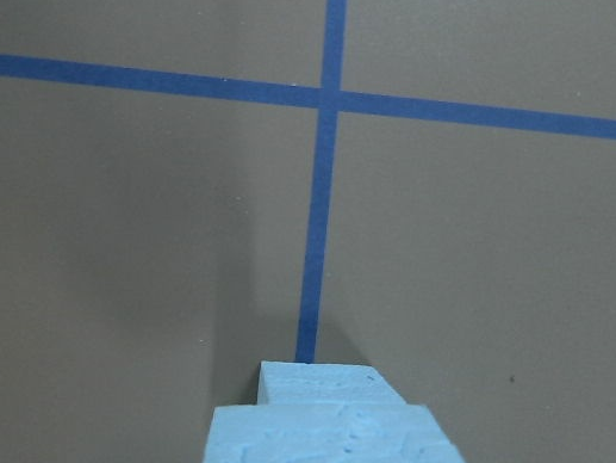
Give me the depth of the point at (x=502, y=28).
28 centimetres

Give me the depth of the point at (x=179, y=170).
26 centimetres

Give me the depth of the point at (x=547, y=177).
29 centimetres

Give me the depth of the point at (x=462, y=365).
29 centimetres

